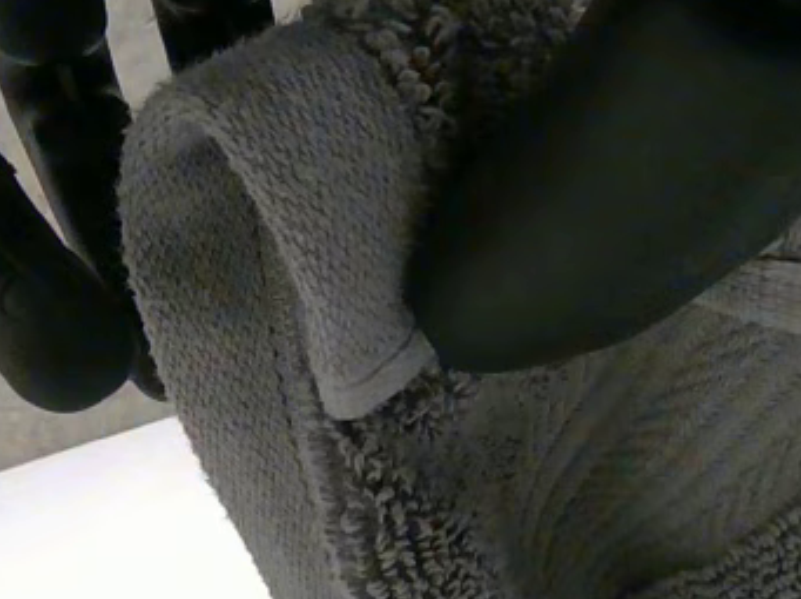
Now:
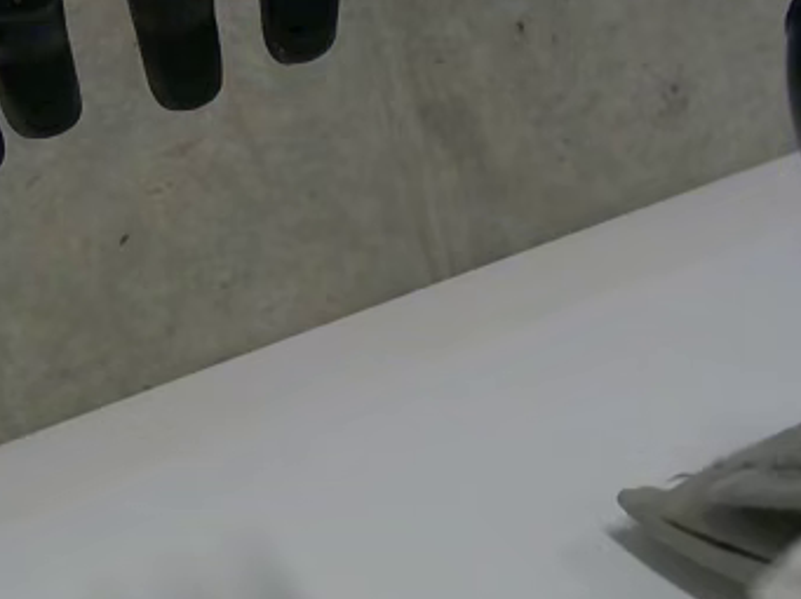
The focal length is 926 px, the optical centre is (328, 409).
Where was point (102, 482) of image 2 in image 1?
[141, 509]
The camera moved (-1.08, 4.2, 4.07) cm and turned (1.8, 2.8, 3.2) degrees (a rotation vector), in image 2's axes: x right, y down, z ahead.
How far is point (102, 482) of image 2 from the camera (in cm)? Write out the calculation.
Match in image 1: (141, 509)
Lens distortion: small
Without the rotation = (141, 509) rotated by (-1.8, -2.8, -3.2) degrees = (99, 552)
Shift in y = 552 − 482 = 70 px
Pixels from centre = 552 − 409 = 143 px
Depth = (focal length × move down − pixels from centre × move ahead) / shift = (926 × 4.2 − 143 × 4.07) / 70 = (3889.2 − 582.01) / 70 = 3307.19 / 70 = 47.2 cm
